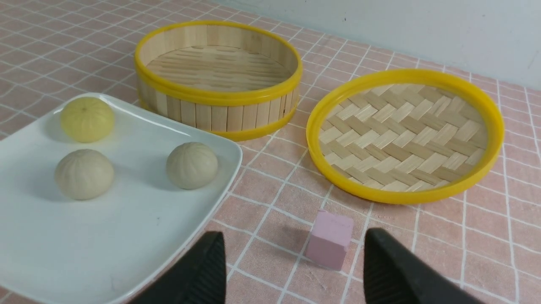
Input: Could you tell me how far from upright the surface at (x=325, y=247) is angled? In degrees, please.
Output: about 2°
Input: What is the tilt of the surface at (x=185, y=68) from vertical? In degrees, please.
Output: about 90°
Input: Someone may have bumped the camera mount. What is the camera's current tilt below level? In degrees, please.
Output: about 38°
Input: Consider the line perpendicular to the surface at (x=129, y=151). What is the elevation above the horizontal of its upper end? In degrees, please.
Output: about 89°
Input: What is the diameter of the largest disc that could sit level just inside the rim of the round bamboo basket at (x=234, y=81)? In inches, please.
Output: about 8 in
